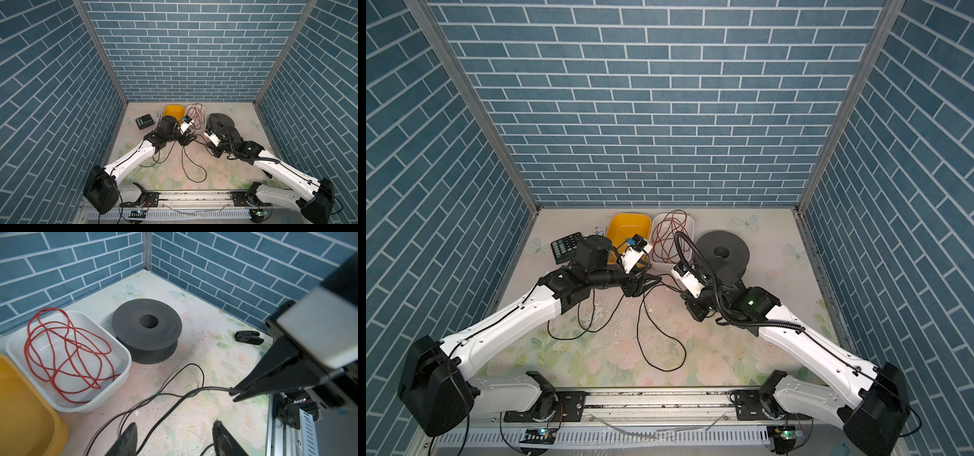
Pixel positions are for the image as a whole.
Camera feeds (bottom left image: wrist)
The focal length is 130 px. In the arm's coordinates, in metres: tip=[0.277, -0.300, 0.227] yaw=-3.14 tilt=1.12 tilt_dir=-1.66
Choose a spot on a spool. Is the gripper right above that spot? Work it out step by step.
Spool: at (132, 329)
Where the gripper would land: (153, 445)
Offset right in the image ≈ -0.086 m
Offset up in the image ≈ 0.240 m
Image right, in the arm's axes = (cos(yaw), sin(yaw)) = (cos(-3.14), sin(-3.14)) = (-1.000, -0.002)
Image up, in the arm's axes = (-sin(yaw), cos(yaw)) = (0.002, -1.000)
Move = offset right × image right + offset up × image up = -0.086 × (-1.000, -0.002) + 0.240 × (0.002, -1.000) = (0.086, -0.240) m
New position = tip + move = (0.277, -0.300) + (0.086, -0.240) = (0.363, -0.540) m
Length of the move = √(0.086² + (-0.240)²) = 0.255 m
Lined up (within 0.02 m)? 0.255 ≥ 0.02, so no
